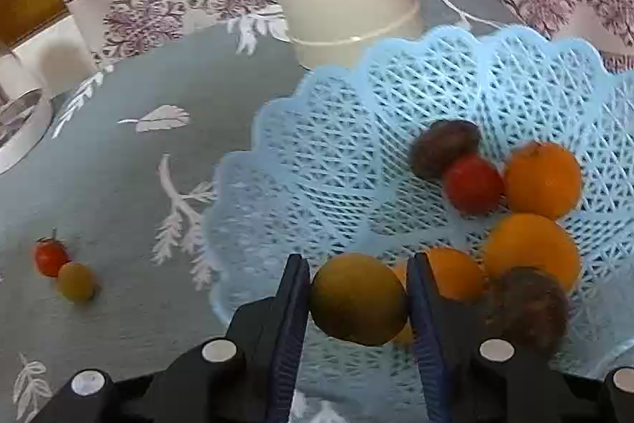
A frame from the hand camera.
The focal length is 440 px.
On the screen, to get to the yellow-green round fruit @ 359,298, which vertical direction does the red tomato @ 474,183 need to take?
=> down
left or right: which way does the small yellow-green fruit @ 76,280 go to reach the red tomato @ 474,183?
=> right
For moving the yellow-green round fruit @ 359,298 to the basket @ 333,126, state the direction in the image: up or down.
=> up
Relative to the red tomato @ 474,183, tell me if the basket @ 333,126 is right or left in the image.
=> left
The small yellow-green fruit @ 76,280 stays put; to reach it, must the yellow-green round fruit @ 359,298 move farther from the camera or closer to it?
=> farther
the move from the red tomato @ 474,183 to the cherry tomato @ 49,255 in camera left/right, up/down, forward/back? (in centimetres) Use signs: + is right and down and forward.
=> [-27.5, 5.9, 5.4]
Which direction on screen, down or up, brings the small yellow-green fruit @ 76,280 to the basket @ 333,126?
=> up
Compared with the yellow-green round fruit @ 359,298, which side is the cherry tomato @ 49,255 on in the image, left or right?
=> left
